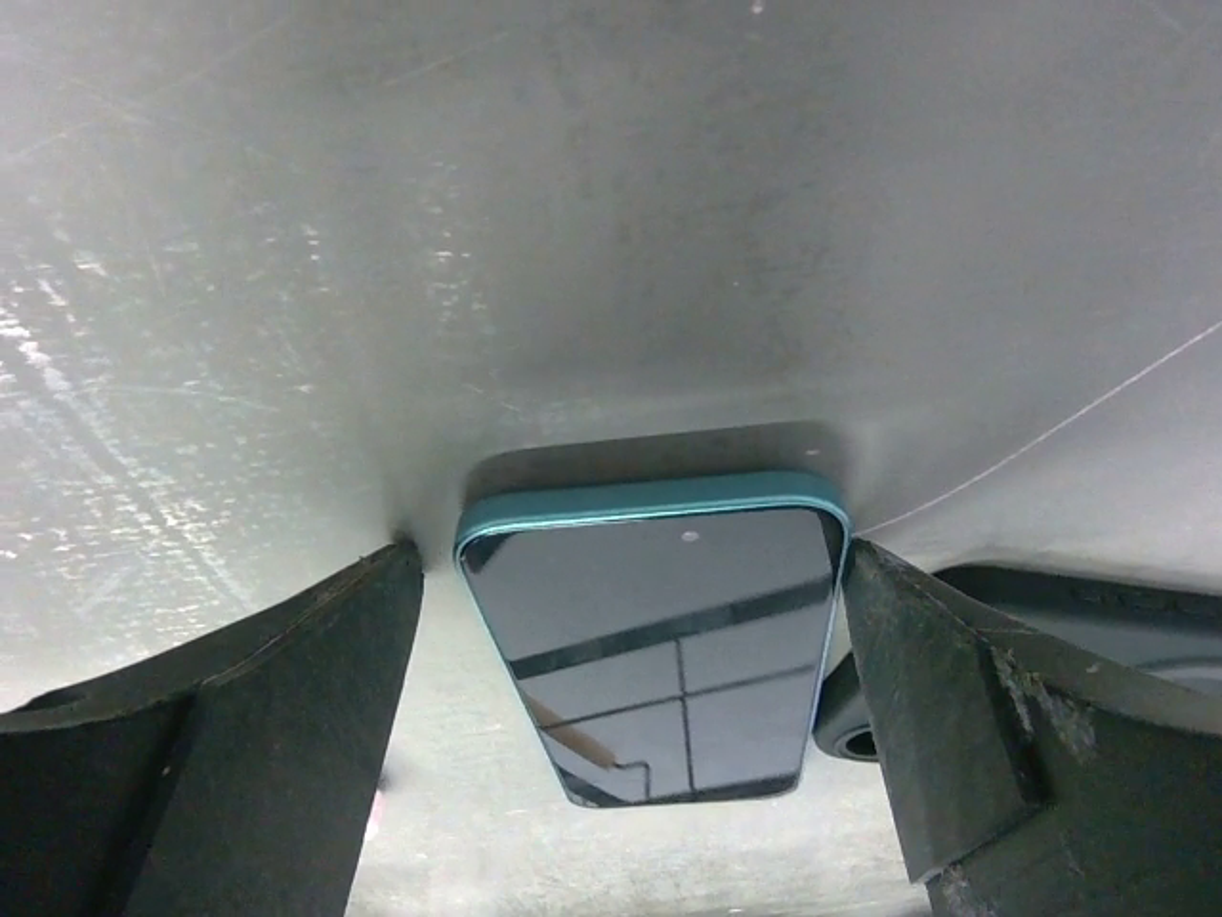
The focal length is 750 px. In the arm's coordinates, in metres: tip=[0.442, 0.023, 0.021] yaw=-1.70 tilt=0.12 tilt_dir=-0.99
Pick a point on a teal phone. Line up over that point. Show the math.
Teal phone: at (650, 640)
Going straight down, the gripper lands at: (625, 555)
Offset right in the picture ≈ 0.004 m
Offset up in the picture ≈ -0.023 m
Picture right, in the arm's axes = (cos(yaw), sin(yaw)) = (cos(-1.70), sin(-1.70)) = (-0.129, -0.992)
Picture up, in the arm's axes = (-sin(yaw), cos(yaw)) = (0.992, -0.129)
Move = offset right × picture right + offset up × picture up = 0.004 × (-0.129, -0.992) + (-0.023) × (0.992, -0.129) = (-0.023, -0.001) m
Goal = tip + move = (0.442, 0.023) + (-0.023, -0.001) = (0.419, 0.022) m
Length of the move = √((-0.023)² + (-0.001)²) = 0.023 m
Lined up to begin with (within 0.02 m)? 0.023 ≥ 0.02, so no
